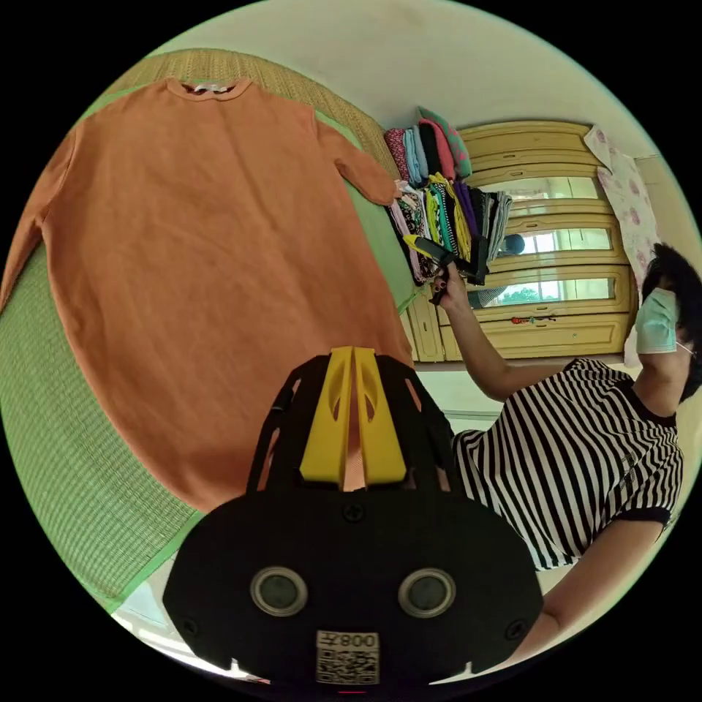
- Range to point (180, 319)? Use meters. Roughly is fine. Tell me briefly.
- Seen from the camera, point (180, 319) lies at a depth of 0.19 m.
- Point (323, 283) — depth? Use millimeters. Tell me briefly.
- The distance between the lens and point (323, 283) is 376 mm.
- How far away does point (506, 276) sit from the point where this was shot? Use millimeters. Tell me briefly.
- Point (506, 276) appears at a camera distance of 1255 mm.
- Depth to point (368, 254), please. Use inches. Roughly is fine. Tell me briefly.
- The distance from the camera to point (368, 254) is 20 in.
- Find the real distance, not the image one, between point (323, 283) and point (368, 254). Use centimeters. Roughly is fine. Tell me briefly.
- Straight-line distance, point (323, 283) to point (368, 254): 22 cm.
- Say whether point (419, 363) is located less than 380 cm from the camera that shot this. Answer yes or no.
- yes
